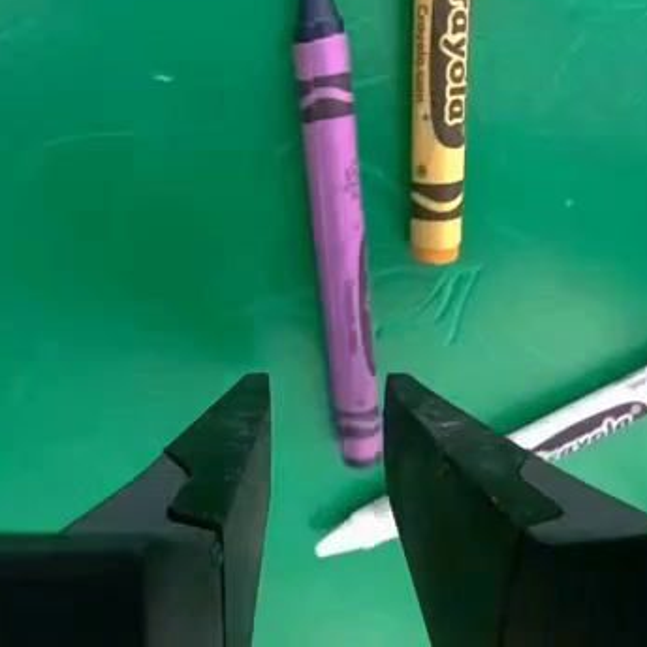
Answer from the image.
Which half, top or bottom, does the gold crayon at <444, 17> occupy after the frame is given a three-quarter turn anticlockwise?
Bottom

Looking at a see-through print of this image from behind, is the gold crayon at <444, 17> to the left or right of the purple crayon at <318, 46>?
Left

